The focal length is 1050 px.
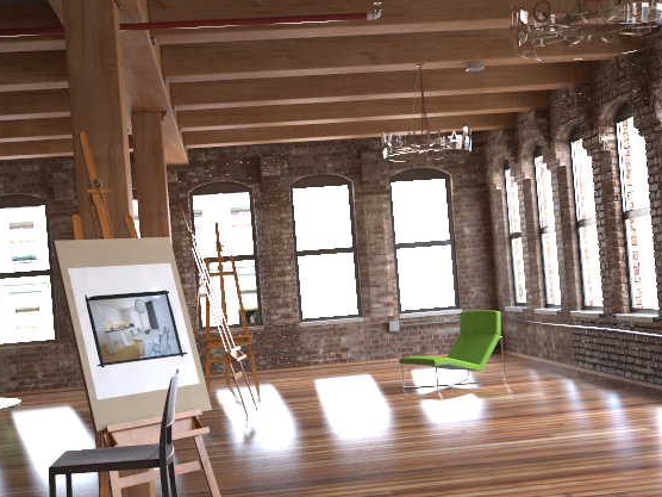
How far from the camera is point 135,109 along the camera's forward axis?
34.1 ft

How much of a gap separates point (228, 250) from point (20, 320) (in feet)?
10.2

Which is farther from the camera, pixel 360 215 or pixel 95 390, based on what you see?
pixel 360 215

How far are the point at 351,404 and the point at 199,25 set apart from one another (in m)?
4.82

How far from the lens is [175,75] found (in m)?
9.14

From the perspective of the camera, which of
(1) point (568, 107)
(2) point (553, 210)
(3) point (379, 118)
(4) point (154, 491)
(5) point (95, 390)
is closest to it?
(5) point (95, 390)

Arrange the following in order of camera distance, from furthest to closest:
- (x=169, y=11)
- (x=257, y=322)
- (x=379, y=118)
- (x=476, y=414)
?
1. (x=257, y=322)
2. (x=379, y=118)
3. (x=476, y=414)
4. (x=169, y=11)

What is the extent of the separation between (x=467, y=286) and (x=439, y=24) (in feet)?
26.9

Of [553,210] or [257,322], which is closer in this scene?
[553,210]

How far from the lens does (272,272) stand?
609 inches

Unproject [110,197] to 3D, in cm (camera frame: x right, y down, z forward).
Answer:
(-128, -30, 616)

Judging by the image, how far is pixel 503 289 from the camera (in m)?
15.4

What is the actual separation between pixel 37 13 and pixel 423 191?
9050mm

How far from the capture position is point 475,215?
15796mm

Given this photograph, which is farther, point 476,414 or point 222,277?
point 222,277

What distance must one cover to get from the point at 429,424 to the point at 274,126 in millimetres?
5937

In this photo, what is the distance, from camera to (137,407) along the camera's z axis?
5186mm

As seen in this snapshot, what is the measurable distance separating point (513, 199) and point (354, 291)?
8.93ft

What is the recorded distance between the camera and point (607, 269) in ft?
36.2

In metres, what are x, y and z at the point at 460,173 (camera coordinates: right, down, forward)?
(1.94, -1.12, 15.76)

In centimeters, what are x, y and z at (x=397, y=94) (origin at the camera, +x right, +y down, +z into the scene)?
(68, -158, 1090)

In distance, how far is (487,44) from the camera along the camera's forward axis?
9.42 m

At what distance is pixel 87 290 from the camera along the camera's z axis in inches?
206
